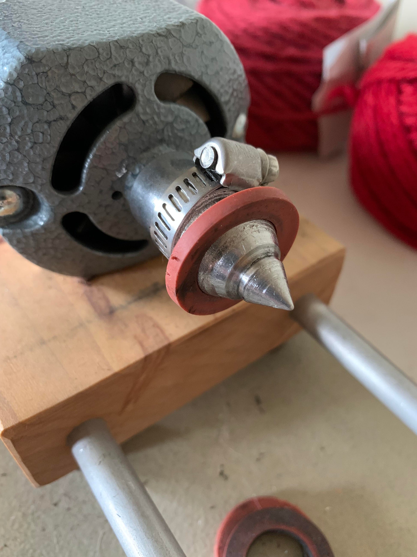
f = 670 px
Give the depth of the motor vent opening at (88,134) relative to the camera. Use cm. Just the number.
19.0

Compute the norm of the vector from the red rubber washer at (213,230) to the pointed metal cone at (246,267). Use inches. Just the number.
0.5

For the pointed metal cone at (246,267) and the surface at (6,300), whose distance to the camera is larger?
surface at (6,300)

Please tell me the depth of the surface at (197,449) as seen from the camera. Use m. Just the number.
0.235

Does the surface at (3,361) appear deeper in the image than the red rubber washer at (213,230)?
yes

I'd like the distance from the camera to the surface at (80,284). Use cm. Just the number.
21.9

